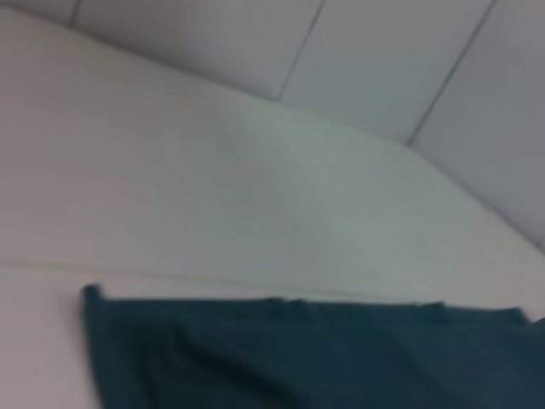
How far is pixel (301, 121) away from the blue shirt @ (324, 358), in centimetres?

68 centimeters

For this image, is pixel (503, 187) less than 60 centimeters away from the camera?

no

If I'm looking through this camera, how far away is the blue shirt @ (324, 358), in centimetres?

39 centimeters

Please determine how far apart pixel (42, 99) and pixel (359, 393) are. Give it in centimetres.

45 centimeters

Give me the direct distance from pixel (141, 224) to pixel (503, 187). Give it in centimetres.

85 centimeters

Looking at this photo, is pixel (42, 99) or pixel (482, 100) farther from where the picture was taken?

pixel (482, 100)

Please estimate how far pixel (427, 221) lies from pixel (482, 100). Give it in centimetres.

45 centimeters

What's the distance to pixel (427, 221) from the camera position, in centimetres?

82 centimeters

